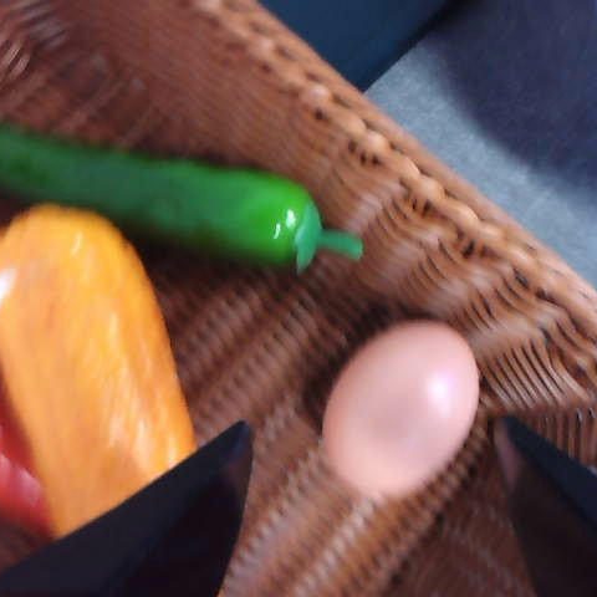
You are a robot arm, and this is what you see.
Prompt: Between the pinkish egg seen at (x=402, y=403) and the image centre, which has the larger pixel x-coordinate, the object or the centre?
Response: The object

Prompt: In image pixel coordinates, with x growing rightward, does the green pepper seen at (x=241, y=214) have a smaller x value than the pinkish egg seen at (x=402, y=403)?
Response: Yes

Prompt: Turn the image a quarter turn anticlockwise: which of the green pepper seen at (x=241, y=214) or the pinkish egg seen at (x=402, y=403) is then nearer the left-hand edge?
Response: The green pepper

